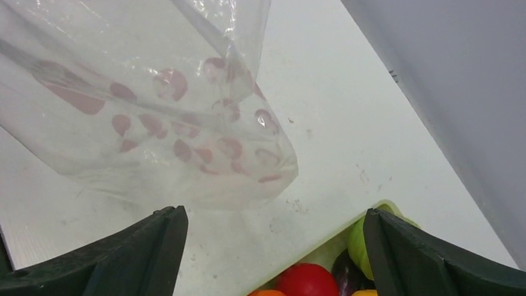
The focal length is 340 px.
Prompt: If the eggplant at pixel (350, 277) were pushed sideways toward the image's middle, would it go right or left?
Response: left

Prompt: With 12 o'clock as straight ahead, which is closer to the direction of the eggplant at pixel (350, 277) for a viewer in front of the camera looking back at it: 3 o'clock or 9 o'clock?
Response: 9 o'clock

